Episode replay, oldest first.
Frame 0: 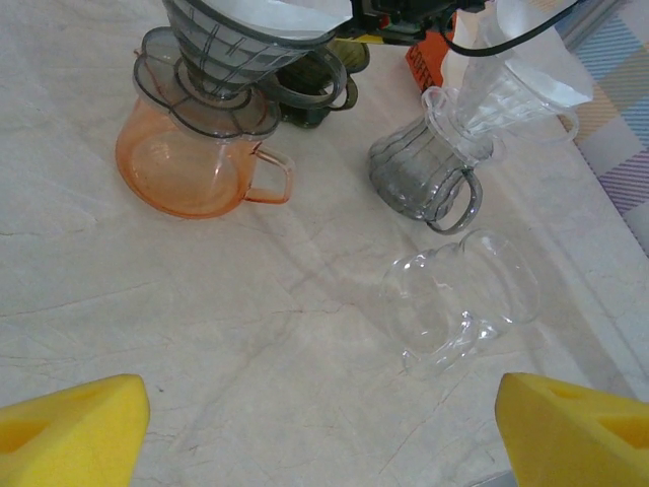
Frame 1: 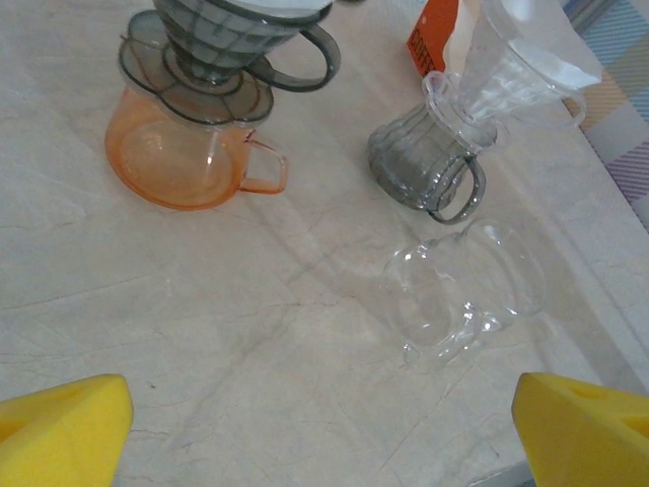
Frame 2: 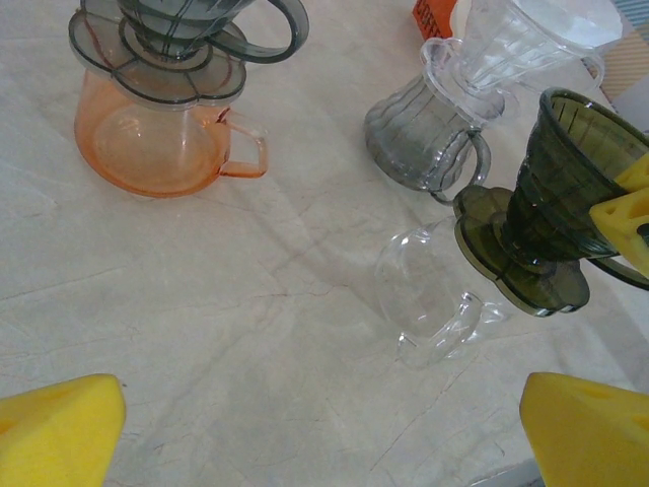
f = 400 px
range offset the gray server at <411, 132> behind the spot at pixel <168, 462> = 12.8 cm.
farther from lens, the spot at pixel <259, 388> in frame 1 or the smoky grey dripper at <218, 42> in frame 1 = The spot at pixel <259, 388> in frame 1.
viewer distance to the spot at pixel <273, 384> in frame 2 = 25.2 cm.
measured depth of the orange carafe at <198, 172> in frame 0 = 32.0 cm.
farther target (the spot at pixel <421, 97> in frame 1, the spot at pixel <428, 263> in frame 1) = The spot at pixel <421, 97> in frame 1.
